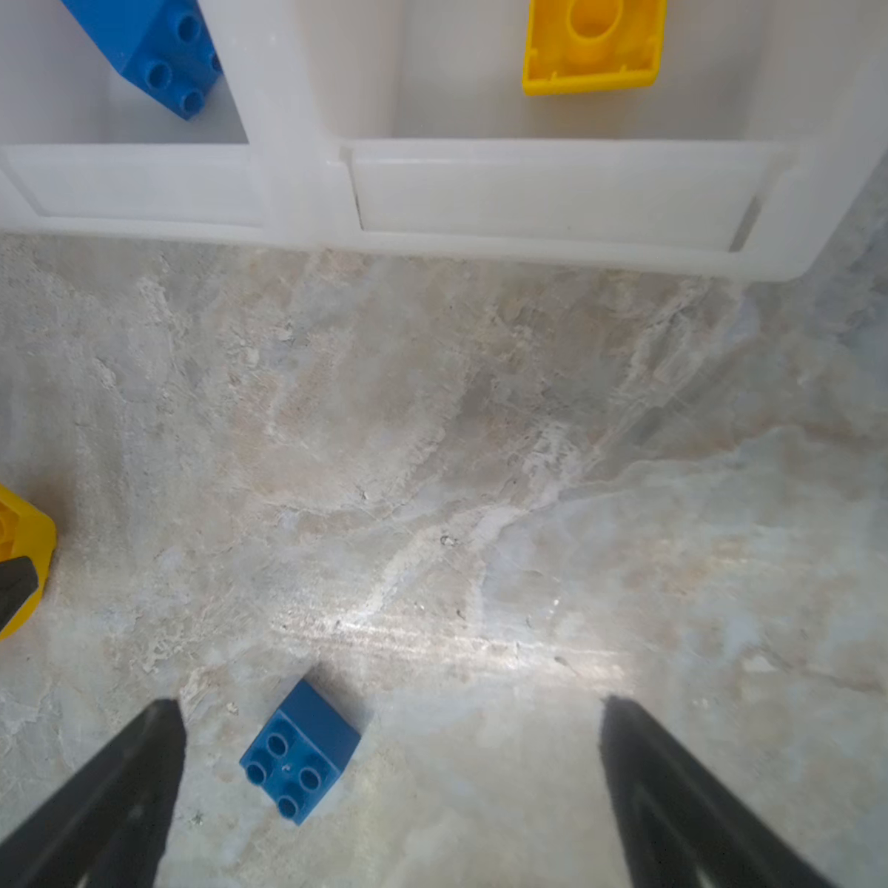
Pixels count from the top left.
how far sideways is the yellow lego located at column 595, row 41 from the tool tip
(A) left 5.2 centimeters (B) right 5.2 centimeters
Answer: (B)
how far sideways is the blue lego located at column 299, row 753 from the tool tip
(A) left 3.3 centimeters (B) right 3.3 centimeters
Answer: (A)
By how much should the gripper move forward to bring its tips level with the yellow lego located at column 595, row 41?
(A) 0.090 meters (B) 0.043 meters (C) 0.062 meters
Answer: (A)
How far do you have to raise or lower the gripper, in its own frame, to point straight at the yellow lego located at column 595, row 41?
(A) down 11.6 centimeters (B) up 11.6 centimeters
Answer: (B)
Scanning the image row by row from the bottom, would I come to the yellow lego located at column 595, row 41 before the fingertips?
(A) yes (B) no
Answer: (B)
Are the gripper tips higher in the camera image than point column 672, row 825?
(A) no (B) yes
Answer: (B)
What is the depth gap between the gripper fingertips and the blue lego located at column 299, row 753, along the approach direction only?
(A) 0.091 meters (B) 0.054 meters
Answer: (B)
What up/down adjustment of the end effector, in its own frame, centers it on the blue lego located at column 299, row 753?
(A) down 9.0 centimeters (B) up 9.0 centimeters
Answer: (A)
